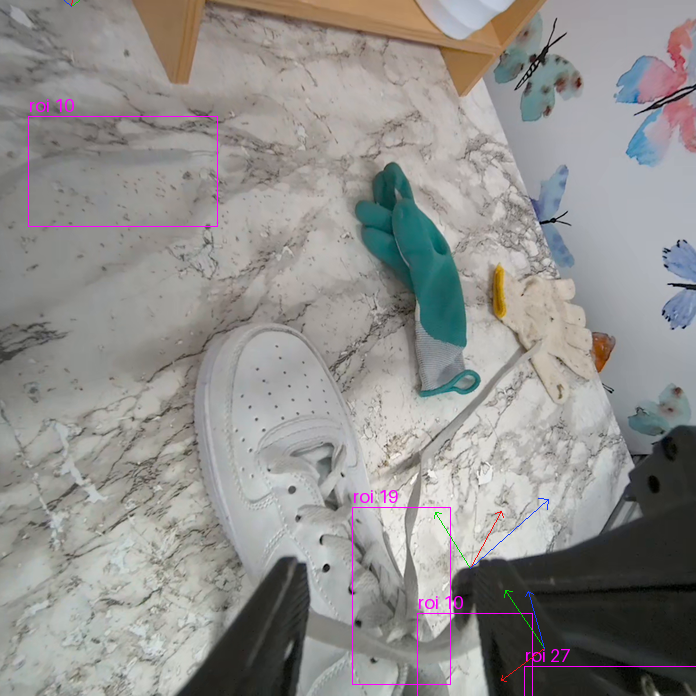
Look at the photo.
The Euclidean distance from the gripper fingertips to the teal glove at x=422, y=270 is 0.28 m.
